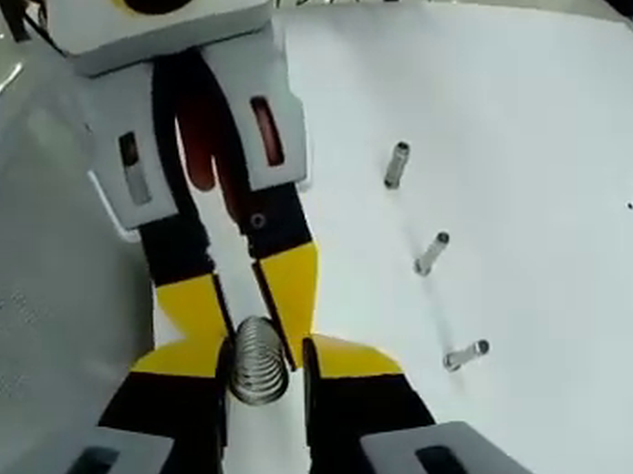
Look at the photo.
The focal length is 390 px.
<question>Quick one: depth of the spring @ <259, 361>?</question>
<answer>124 millimetres.</answer>
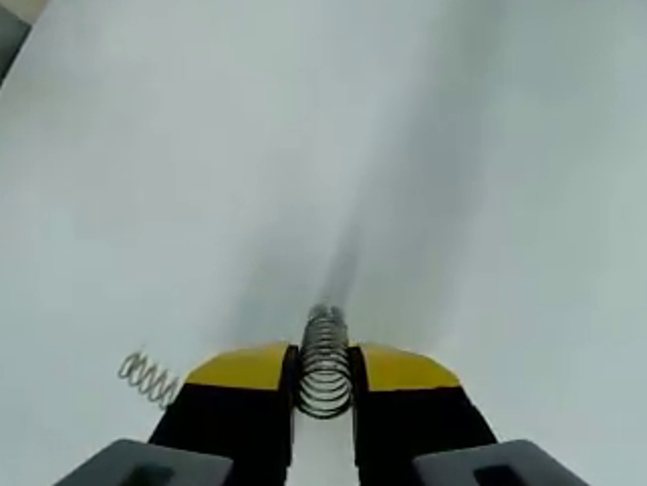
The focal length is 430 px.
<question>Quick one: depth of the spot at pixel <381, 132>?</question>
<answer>210 millimetres.</answer>
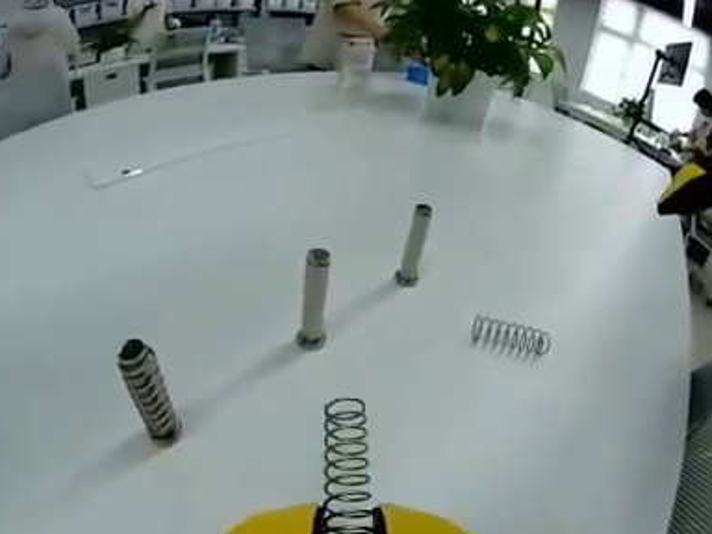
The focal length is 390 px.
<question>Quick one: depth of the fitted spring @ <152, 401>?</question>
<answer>138 millimetres.</answer>
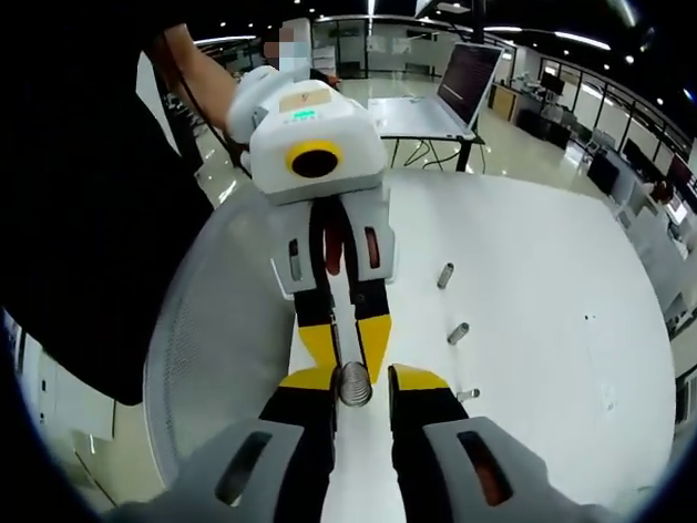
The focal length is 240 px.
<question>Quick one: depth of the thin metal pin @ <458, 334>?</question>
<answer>280 millimetres.</answer>
